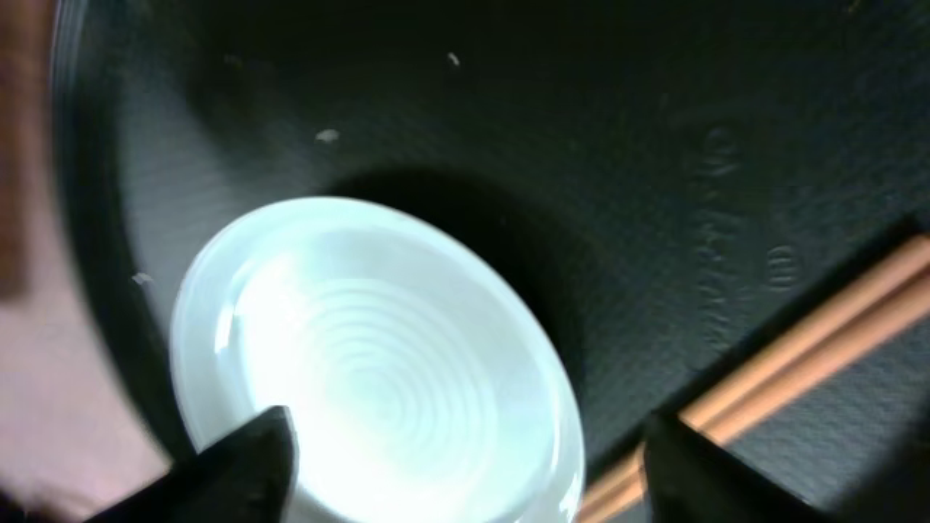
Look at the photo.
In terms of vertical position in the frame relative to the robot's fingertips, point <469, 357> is further up.
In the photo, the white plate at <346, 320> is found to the left of the gripper.
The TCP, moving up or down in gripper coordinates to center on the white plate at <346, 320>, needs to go 4.0 centimetres down.
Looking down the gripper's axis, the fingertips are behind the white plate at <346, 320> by 10.6 centimetres.
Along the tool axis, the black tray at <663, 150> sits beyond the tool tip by 8.1 centimetres.
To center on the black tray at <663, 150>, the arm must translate right.
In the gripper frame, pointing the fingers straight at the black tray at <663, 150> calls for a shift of 6.5 centimetres right and 4.0 centimetres up.
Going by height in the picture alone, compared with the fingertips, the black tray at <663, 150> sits higher.
